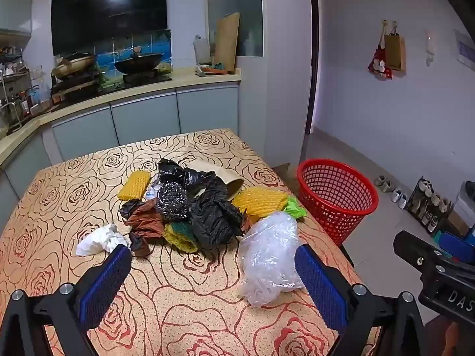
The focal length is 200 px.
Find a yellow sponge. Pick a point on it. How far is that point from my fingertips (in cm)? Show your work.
Where the fingertips would meet: pixel (211, 243), depth ≈ 13.1 cm
Yellow sponge: pixel (260, 201), depth ≈ 28.5 cm
Forward = object depth − fingertip depth = 28.5 − 13.1 = 15.4 cm
Right of the fingertips ≈ 7.0 cm
Down from the fingertips ≈ -1.9 cm
Distance = √(forward² + right² + down²) = √(15.4² + 7.0² + (-1.9)²) = 17.0 cm
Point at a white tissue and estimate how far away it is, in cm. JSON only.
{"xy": [106, 238], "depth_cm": 25.0}
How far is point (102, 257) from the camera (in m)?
0.256
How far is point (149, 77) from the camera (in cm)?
112.0
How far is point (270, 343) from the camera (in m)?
0.163
